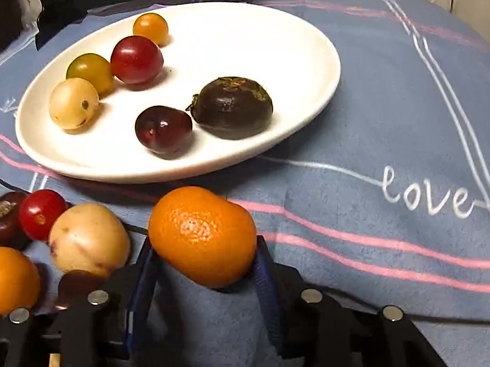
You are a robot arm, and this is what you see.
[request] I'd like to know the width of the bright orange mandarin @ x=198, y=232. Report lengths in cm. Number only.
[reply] 4.4
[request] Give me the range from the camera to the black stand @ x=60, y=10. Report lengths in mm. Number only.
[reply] 390
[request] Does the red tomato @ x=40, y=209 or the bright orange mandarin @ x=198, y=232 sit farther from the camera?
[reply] red tomato
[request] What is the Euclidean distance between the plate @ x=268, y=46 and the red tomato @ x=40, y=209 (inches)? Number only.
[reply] 8.5
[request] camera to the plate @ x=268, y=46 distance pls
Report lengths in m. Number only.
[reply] 0.222
